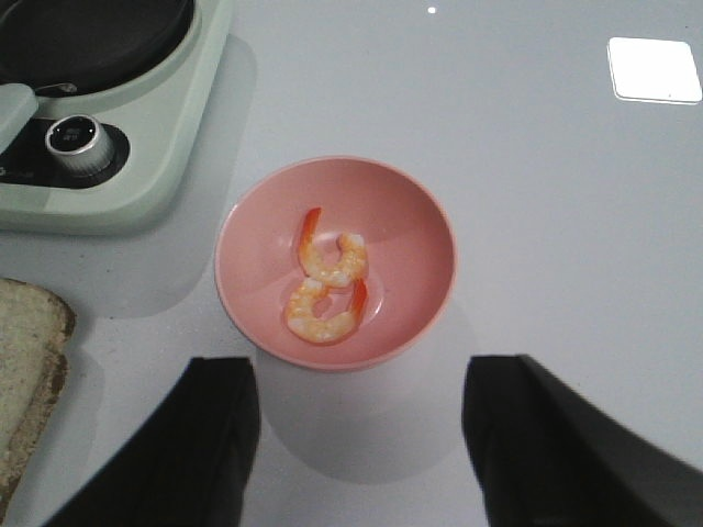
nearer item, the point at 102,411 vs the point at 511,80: the point at 102,411
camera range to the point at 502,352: 33.1 centimetres
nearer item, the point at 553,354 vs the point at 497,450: the point at 497,450
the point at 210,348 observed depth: 33.9 centimetres
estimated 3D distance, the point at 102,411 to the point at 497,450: 29.1 centimetres
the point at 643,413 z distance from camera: 31.6 centimetres
